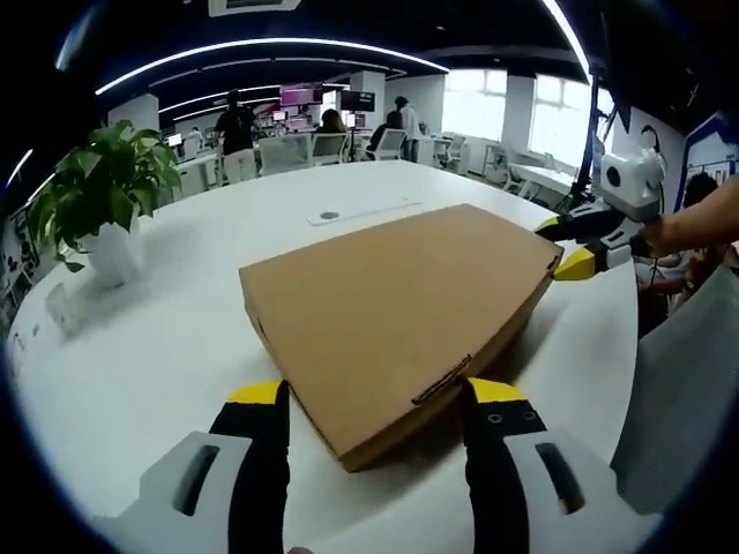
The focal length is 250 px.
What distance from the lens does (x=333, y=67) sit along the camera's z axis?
4422 mm

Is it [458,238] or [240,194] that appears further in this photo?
[240,194]

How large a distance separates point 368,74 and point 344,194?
21.416 feet

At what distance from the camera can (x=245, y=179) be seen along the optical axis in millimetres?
2303

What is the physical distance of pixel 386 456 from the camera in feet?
0.47

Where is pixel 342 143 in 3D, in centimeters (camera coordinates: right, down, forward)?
(-39.5, -148.1, 246.4)

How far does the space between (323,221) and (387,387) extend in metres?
0.42

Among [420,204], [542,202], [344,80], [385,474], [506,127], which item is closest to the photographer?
[385,474]

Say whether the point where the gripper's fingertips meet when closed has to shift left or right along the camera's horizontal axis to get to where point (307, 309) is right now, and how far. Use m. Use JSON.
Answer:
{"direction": "left", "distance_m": 0.036}

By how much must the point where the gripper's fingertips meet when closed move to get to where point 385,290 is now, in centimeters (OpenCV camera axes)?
(0.7, -4.1, 2.6)

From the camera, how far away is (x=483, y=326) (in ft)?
0.42

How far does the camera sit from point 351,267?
0.17 meters

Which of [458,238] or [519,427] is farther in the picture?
[458,238]

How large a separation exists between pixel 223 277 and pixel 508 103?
5529 millimetres

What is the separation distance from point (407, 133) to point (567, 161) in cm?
309.4

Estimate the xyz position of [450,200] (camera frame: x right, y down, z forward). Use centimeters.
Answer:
(20.1, -20.4, 62.7)

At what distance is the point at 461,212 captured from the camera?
0.26 m

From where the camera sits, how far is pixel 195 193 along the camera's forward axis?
86.08 inches

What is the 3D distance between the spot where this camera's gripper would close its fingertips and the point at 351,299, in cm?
4.2

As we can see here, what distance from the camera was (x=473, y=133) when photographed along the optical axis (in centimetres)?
436.3

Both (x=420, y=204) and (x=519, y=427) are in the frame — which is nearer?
(x=519, y=427)

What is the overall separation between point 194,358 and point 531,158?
5.17m

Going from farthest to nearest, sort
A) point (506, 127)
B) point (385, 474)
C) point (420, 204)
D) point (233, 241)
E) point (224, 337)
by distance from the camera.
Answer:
point (506, 127), point (420, 204), point (233, 241), point (224, 337), point (385, 474)

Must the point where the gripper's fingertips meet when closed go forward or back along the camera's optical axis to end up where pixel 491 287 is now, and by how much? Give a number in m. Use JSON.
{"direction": "forward", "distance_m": 0.031}

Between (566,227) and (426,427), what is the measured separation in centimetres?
26.5

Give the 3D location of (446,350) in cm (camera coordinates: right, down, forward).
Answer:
(3.4, 3.7, 11.3)

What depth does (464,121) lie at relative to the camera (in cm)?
441.1
